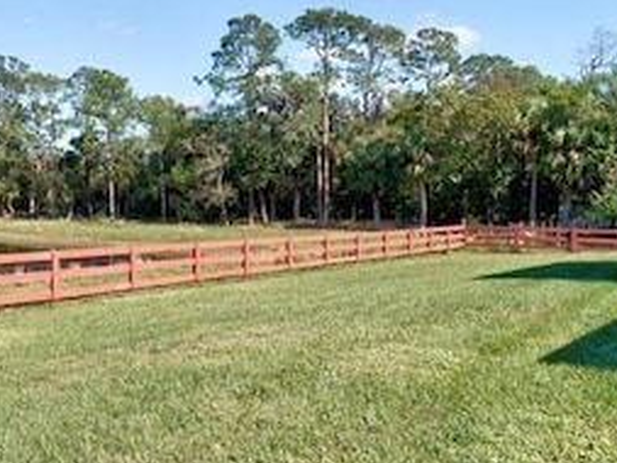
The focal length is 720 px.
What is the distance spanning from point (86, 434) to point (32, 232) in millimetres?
34648

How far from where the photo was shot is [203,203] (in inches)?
1733

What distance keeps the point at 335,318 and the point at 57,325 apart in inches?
122

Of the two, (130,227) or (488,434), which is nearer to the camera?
(488,434)

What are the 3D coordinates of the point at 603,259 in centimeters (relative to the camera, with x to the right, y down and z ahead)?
(550, 47, 1583)

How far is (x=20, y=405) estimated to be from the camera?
4723mm

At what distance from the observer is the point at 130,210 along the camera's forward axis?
4997cm

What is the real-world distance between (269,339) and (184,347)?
0.83 metres

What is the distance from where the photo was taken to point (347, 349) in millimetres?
6518

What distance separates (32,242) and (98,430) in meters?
29.6

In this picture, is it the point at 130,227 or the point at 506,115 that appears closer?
the point at 506,115

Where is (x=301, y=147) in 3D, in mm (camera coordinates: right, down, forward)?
(-650, -4689, 40169)

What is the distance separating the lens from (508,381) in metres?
5.65

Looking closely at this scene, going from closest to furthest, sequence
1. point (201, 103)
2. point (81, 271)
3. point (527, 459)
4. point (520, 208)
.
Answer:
point (527, 459), point (81, 271), point (520, 208), point (201, 103)

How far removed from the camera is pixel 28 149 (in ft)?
160

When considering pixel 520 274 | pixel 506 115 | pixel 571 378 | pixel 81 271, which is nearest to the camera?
pixel 571 378

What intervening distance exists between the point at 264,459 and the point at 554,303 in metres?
5.93

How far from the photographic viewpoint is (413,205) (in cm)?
3907

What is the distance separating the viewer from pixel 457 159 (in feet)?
108

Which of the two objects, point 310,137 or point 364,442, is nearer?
point 364,442

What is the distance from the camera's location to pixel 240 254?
13.7 metres

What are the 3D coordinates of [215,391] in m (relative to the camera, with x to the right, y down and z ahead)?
(-0.69, 1.13, 5.21)

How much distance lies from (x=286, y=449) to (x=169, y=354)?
7.99 feet
